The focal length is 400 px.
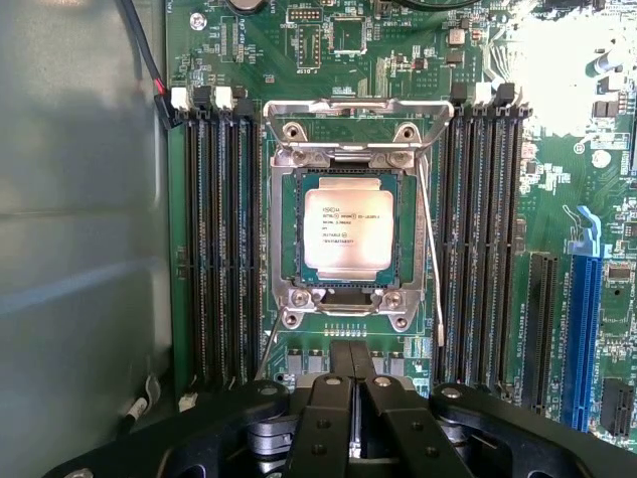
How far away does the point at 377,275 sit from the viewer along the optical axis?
0.639 feet

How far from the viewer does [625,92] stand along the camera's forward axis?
188 millimetres

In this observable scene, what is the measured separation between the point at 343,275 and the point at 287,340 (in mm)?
47

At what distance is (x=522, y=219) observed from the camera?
7.70 inches

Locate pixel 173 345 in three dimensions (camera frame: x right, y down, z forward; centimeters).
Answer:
(-7.8, 5.7, 21.1)

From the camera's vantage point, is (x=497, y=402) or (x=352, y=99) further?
(x=352, y=99)

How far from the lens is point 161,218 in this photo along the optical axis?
20.0 cm

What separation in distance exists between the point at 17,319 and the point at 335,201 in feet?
0.43

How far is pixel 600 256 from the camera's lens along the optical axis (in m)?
0.18

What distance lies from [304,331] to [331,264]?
0.131 feet

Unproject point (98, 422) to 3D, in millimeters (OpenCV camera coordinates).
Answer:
(-87, 73, 154)

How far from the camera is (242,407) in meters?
0.10

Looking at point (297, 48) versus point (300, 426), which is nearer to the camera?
point (300, 426)

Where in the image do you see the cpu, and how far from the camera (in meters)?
[350, 232], 0.193 meters

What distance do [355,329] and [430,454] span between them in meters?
0.13

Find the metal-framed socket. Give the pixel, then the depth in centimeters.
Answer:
[285,300], 20.3 centimeters

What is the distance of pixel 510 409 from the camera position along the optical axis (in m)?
0.10

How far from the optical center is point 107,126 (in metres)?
0.15

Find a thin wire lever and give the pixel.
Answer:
(431, 245)

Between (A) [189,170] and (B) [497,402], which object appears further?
(A) [189,170]
